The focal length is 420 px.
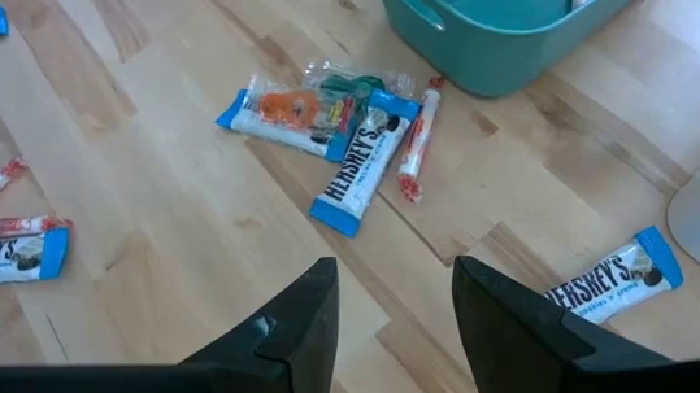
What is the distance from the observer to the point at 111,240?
0.934 feet

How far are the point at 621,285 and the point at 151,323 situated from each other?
0.27 meters

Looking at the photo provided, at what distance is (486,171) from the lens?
0.26 m

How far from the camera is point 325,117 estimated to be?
0.906 feet

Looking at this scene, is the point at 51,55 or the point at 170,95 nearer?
the point at 170,95

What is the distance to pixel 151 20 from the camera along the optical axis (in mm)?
351

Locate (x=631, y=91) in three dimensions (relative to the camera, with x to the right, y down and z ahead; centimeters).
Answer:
(18.0, -6.7, 26.2)

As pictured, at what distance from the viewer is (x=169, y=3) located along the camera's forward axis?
35.4cm

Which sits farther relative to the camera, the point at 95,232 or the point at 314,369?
the point at 95,232

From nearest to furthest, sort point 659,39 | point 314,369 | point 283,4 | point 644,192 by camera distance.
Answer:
point 314,369
point 644,192
point 659,39
point 283,4

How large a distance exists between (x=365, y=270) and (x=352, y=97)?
0.11 meters

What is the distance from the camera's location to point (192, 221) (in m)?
0.28

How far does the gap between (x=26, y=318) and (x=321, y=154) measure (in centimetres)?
21.4

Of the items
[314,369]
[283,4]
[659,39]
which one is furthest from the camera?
[283,4]

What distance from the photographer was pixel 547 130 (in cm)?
26.2

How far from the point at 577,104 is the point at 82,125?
349 millimetres

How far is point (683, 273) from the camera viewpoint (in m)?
0.22

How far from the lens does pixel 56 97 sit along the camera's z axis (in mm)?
337

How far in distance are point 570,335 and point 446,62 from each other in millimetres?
226

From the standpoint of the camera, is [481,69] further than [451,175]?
No

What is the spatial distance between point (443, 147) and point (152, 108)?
0.21 meters

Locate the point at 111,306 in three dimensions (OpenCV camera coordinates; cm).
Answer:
(-14.9, 6.9, 26.8)

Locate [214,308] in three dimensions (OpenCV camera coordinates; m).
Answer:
(-0.081, 0.067, 0.257)
